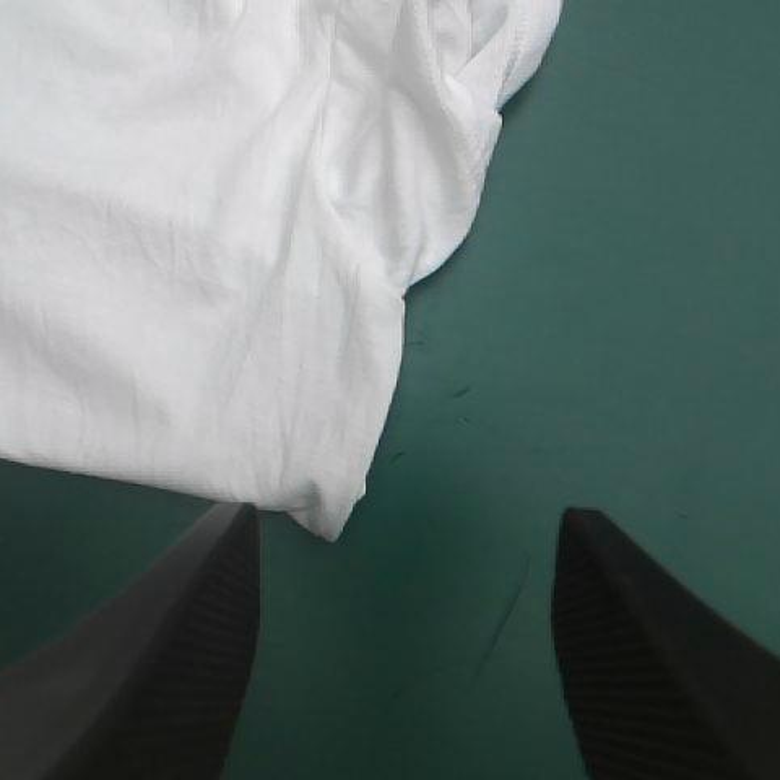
If I wanted my jaws lined up with the T-shirt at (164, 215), how far would I slide sideways? Answer in cm. Roughly is fine. -> left: 8 cm
Approach-axis distance from fingertips to the T-shirt, please. Answer in cm. Roughly is fine. -> 18 cm
What vertical correction in the tool frame aligns the tool tip with the T-shirt? Answer in cm. Roughly is fine. -> up: 2 cm
